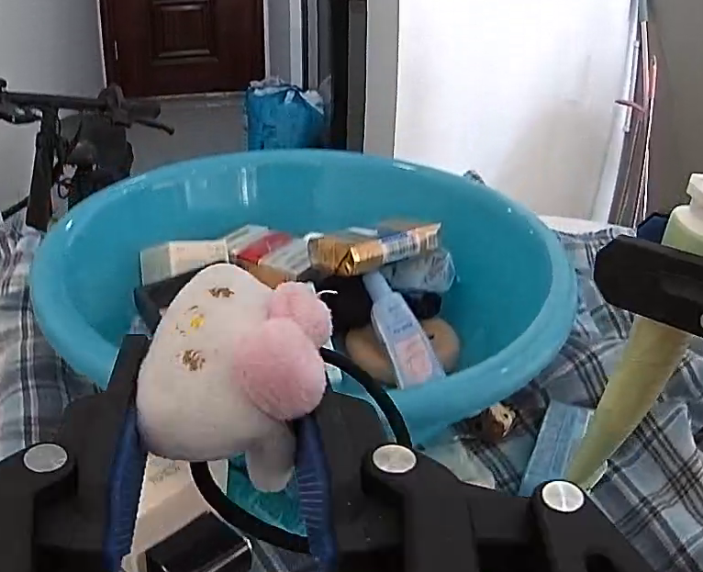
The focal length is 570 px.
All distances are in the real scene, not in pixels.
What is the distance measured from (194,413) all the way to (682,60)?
6.394 feet

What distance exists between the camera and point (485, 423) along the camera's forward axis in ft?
1.10

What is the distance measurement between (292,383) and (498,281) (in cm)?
33.1

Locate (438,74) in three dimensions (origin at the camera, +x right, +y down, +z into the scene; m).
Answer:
(0.276, -0.606, 1.577)

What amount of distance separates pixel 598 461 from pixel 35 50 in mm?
2432

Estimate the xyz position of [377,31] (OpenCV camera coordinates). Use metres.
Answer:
(0.107, -0.777, 1.632)

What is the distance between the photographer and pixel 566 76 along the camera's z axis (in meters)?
1.69

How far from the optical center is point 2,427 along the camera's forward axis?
27.3cm

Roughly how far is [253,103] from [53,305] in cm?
259.0

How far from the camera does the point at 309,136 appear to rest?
2.73 meters

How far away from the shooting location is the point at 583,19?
5.254 ft

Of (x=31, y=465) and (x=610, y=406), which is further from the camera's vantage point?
(x=610, y=406)

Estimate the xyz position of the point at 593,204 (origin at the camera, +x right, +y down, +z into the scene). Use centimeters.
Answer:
(93.1, -27.2, 199.3)

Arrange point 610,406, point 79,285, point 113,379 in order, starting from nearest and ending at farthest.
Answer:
point 113,379 → point 610,406 → point 79,285

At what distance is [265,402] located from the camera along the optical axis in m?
0.09

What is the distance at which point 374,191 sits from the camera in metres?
0.48

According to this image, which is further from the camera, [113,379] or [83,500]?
[113,379]

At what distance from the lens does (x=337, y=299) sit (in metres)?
0.40

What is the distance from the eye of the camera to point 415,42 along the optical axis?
1.51m

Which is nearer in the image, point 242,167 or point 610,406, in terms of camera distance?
point 610,406

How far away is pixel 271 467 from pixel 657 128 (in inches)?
78.37

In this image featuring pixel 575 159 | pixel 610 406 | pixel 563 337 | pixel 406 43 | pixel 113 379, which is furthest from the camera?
pixel 575 159

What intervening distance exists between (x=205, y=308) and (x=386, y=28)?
165.6 centimetres
